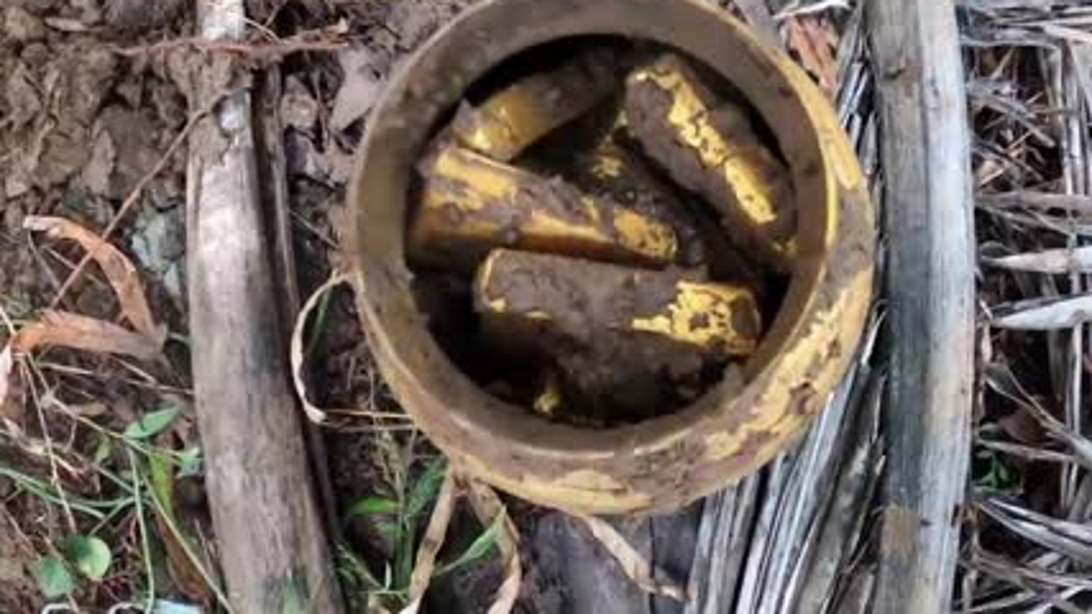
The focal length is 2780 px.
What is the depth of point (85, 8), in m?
1.096
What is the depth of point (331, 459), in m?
1.085
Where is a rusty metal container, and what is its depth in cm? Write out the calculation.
Pixel: (719, 410)
Opposite edges: (489, 1), (730, 482)
Size in the image = √((730 - 489)² + (482 - 1)²) = 538 px
True size ≈ 18.5 cm
Depth = focal length · true size / size in the image = 2780 · 18.5 / 538 = 95.6 cm
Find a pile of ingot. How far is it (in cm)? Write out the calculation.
Pixel: (607, 231)
Opposite edges: (459, 108), (750, 349)
Size in the image = √((750 - 459)² + (349 - 108)²) = 378 px
True size ≈ 13.4 cm
Depth = focal length · true size / size in the image = 2780 · 13.4 / 378 = 98.6 cm
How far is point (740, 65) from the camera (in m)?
0.973
